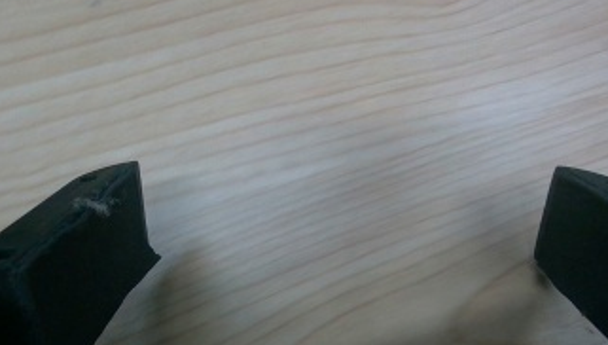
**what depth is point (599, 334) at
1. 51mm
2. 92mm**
2

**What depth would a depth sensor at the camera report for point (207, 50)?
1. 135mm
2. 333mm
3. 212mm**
1

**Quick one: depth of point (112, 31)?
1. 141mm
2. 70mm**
1

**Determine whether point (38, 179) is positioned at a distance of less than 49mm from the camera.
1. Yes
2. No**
2

